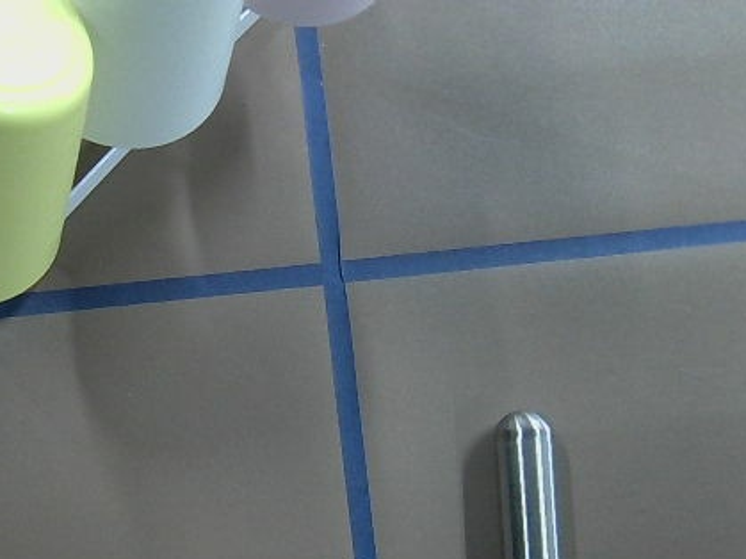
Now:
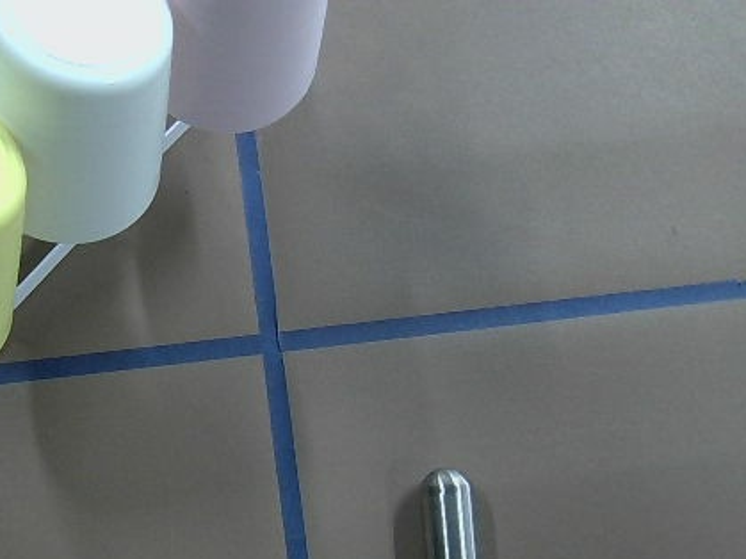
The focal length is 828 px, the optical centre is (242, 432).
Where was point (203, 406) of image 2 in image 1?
[259, 341]
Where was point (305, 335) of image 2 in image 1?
[370, 265]
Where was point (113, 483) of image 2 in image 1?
[160, 423]
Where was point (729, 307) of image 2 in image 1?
out of view
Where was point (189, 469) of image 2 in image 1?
[243, 409]
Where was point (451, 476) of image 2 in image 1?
[530, 419]
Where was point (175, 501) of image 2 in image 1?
[227, 443]
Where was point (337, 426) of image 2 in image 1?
[404, 364]
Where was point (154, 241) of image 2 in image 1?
[205, 158]
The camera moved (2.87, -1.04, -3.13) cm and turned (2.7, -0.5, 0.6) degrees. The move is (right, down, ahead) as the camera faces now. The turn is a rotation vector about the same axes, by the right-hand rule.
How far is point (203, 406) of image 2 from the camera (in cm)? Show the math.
In image 1: (259, 341)
Lens distortion: small
Corrected for the turn = (259, 341) rotated by (-2.7, 0.5, -0.6) degrees = (265, 380)
Parallax in x = 265 - 203 = 62 px
Pixels from centre = 265 - 242 = 23 px
Depth = (focal length * move right - pixels from centre * move ahead) / parallax = (828 * 2.87 - 23 * (-3.13)) / 62 = (2376.36 - (-71.99)) / 62 = 2448.35 / 62 = 39.5 cm
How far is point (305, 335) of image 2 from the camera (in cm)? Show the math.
In image 1: (370, 265)
Lens distortion: small
Corrected for the turn = (370, 265) rotated by (-2.7, 0.5, -0.6) degrees = (375, 304)
Parallax in x = 375 - 305 = 70 px
Pixels from centre = 375 - 242 = 133 px
Depth = (focal length * move right - pixels from centre * move ahead) / parallax = (828 * 2.87 - 133 * (-3.13)) / 70 = (2376.36 - (-416.29)) / 70 = 2792.65 / 70 = 39.9 cm
